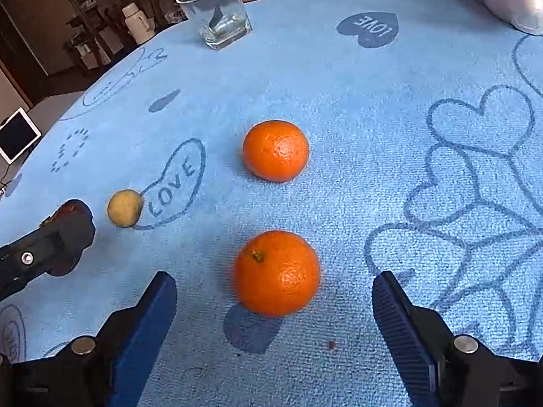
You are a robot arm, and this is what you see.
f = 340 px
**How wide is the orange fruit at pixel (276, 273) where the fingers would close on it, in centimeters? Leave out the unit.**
3.8

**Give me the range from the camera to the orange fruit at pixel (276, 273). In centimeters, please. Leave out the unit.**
13.8

